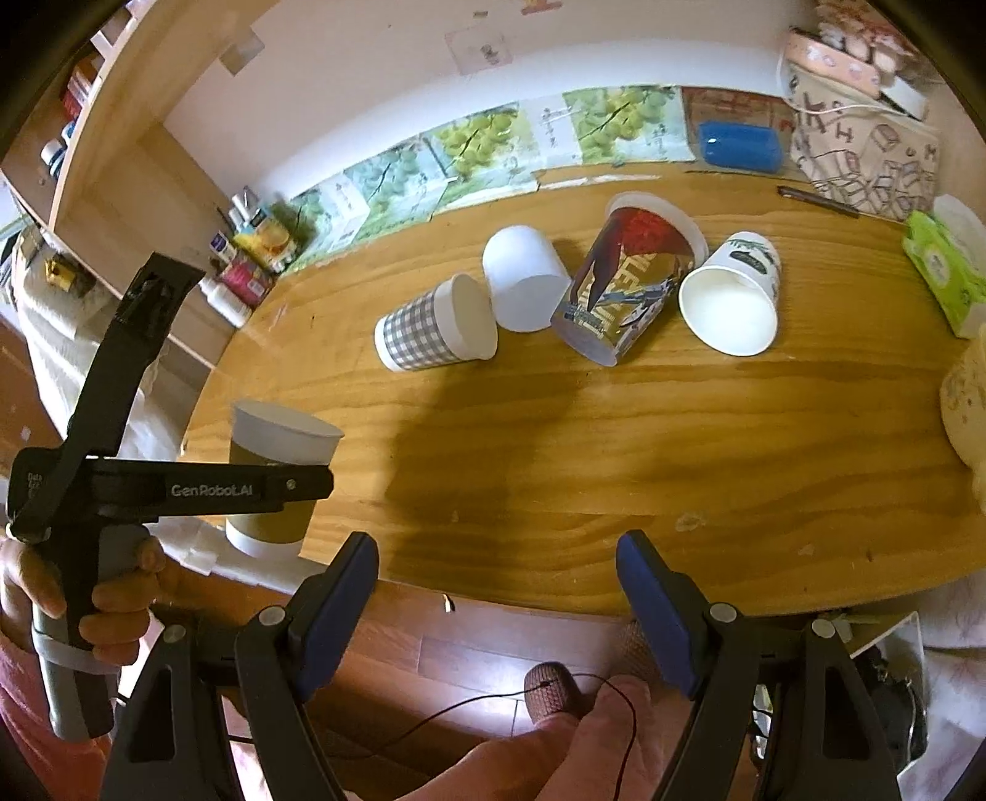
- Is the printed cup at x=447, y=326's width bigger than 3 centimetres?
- yes
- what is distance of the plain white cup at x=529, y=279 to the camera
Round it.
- 26 centimetres
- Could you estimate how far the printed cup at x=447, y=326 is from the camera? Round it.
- 26 centimetres
